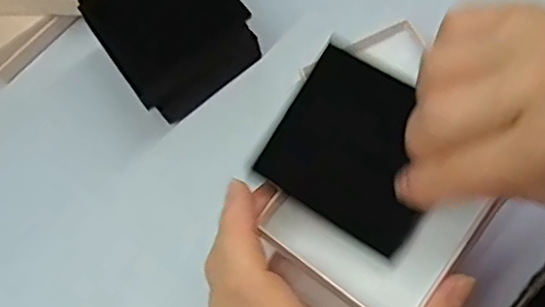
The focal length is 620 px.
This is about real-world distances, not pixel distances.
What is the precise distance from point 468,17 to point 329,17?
0.176 metres

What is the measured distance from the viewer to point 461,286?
0.241 metres

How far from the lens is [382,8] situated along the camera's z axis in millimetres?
383

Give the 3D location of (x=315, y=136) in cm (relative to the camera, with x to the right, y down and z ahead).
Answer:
(2.4, -1.0, 34.6)

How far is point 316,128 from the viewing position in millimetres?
345

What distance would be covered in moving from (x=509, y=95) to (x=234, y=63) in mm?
196

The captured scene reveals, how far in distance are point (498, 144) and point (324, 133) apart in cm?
14.9

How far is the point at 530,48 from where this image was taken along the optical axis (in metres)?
0.203

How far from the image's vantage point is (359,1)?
1.277 feet

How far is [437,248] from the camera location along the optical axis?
0.850ft

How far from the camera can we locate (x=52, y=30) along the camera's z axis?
391 millimetres

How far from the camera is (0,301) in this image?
360mm

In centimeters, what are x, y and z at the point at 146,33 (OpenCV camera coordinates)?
(-7.1, -6.8, 34.8)

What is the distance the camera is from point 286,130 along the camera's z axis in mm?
345

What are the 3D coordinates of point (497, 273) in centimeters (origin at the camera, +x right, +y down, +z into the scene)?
(12.2, 6.5, 33.3)

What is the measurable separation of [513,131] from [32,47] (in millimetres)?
303
